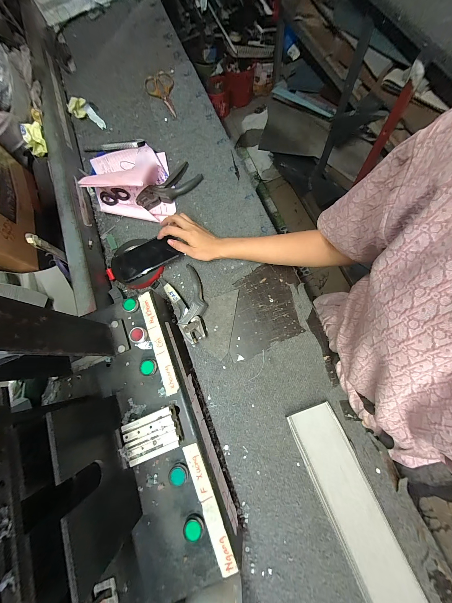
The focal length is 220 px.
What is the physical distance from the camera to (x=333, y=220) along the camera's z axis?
0.315 m

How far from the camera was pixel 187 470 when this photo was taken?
33.5 centimetres

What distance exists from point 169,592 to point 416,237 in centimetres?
53.7

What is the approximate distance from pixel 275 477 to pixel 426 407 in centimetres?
29.1

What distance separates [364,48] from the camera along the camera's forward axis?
0.694 meters

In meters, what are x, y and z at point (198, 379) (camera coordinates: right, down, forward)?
(-0.057, 0.163, 0.448)

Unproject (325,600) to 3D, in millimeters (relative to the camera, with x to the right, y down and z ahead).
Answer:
(157, 470, 338)

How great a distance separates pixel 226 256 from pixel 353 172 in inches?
35.86

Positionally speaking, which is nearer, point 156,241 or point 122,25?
point 156,241

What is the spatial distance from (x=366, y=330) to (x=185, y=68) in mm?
890

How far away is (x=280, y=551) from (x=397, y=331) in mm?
425

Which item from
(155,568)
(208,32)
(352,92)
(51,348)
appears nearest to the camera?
(51,348)

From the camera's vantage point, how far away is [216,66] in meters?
1.551

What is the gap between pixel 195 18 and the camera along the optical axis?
1.285 metres

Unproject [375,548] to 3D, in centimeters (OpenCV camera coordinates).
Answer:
(23.4, 38.5, 33.6)

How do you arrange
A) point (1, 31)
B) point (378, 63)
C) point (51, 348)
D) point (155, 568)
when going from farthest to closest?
point (378, 63), point (1, 31), point (155, 568), point (51, 348)

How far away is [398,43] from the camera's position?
571 millimetres

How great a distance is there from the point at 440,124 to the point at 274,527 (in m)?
0.576

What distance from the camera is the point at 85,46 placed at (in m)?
0.691

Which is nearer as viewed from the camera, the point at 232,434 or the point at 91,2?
the point at 232,434

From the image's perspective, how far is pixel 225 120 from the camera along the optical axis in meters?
1.731

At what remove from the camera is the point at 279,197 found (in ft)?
5.306

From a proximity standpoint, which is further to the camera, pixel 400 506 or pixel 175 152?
pixel 175 152
